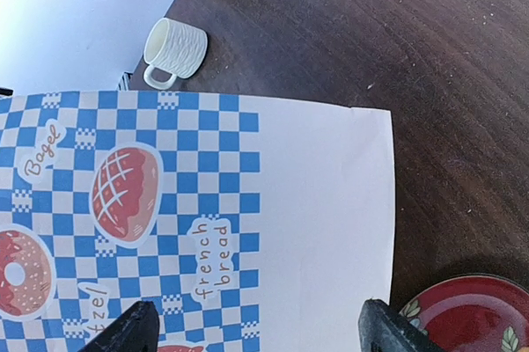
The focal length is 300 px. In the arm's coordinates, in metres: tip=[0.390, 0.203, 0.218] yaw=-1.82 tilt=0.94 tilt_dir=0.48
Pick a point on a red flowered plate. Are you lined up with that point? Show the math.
Red flowered plate: pixel (474, 315)
Going straight down, the gripper lands at: (410, 255)
Error right in the picture ≈ 0.064 m
Error up in the picture ≈ -0.056 m
Picture right, in the arm's axes = (cos(yaw), sin(yaw)) = (cos(-1.82), sin(-1.82)) = (-0.247, -0.969)
Picture up, in the arm's axes = (-sin(yaw), cos(yaw)) = (0.969, -0.247)
Move = error right · picture right + error up · picture up = 0.064 · (-0.247, -0.969) + (-0.056) · (0.969, -0.247) = (-0.070, -0.048) m
Target = tip + move = (0.390, 0.203) + (-0.070, -0.048) = (0.320, 0.155) m
Distance to move = √((-0.070)² + (-0.048)²) = 0.085 m
Lined up (within 0.02 m)? 0.085 ≥ 0.02, so no
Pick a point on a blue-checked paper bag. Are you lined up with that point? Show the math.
Blue-checked paper bag: pixel (113, 199)
Going straight down, the gripper lands at: (410, 255)
Error right in the picture ≈ -0.080 m
Error up in the picture ≈ 0.048 m
Picture right, in the arm's axes = (cos(yaw), sin(yaw)) = (cos(-1.82), sin(-1.82)) = (-0.247, -0.969)
Picture up, in the arm's axes = (-sin(yaw), cos(yaw)) = (0.969, -0.247)
Move = error right · picture right + error up · picture up = -0.080 · (-0.247, -0.969) + 0.048 · (0.969, -0.247) = (0.066, 0.066) m
Target = tip + move = (0.390, 0.203) + (0.066, 0.066) = (0.456, 0.269) m
Distance to move = √(0.066² + 0.066²) = 0.093 m
Lined up (within 0.02 m)? 0.093 ≥ 0.02, so no
